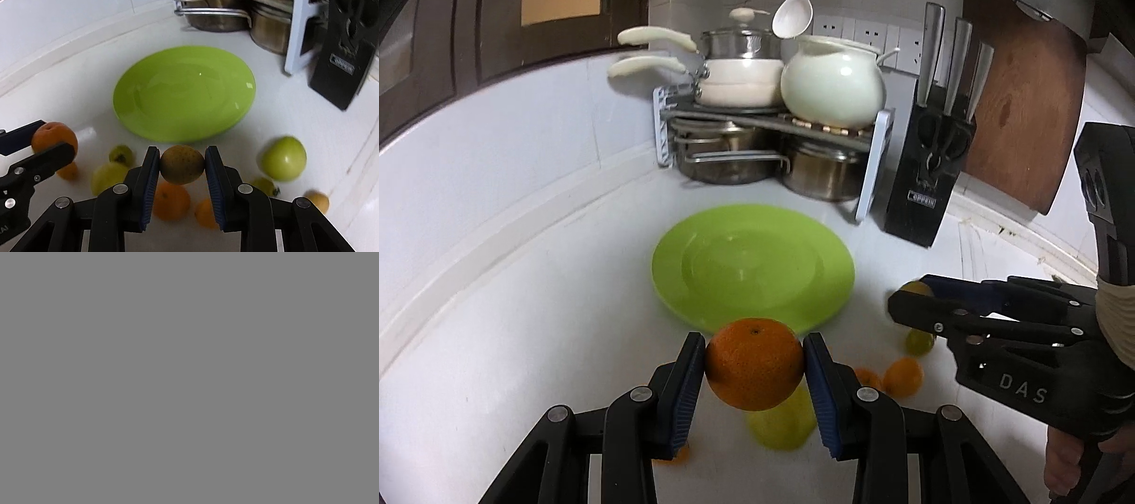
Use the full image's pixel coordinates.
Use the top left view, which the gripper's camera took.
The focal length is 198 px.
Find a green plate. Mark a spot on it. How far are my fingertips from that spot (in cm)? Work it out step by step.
Where the fingertips would meet: at (183, 153), depth ≈ 12.9 cm
Green plate: at (184, 93), depth ≈ 30.5 cm
Ahead = object depth - fingertip depth = 30.5 - 12.9 = 17.6 cm
Right of the fingertips ≈ 0.2 cm
Down from the fingertips ≈ -4.4 cm
Straight-line distance = √(ahead² + right² + down²) = √(17.6² + 0.2² + (-4.4)²) = 18.1 cm
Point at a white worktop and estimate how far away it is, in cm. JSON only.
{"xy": [339, 166], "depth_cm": 17.7}
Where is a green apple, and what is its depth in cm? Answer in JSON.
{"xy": [284, 159], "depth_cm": 16.4}
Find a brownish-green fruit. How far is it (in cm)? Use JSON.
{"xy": [182, 164], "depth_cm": 10.9}
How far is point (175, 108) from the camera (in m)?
0.284
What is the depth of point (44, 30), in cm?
41.6
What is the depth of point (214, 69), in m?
0.337
